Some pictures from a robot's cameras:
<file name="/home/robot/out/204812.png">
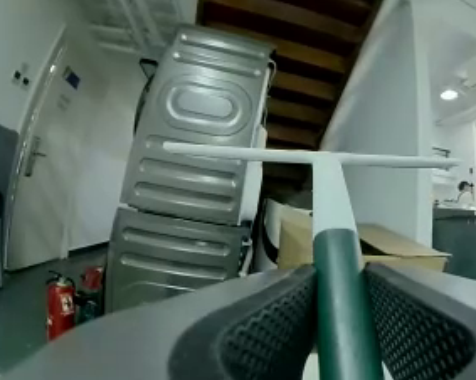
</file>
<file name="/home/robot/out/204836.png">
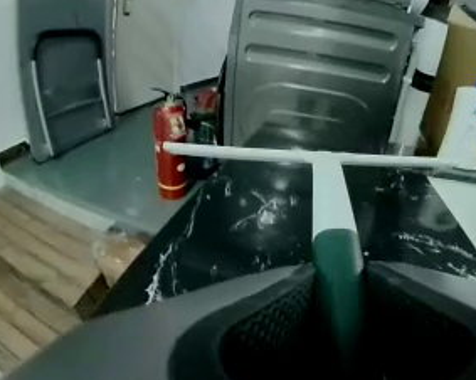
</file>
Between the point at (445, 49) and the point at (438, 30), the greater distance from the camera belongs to the point at (438, 30).
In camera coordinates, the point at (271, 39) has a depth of 0.6 m.
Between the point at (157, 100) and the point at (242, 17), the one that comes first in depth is the point at (242, 17).
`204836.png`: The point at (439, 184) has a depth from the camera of 0.3 m.
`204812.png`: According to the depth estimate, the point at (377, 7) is 1.3 m from the camera.
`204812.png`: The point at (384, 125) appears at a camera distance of 1.4 m.
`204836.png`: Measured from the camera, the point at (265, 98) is 0.7 m away.
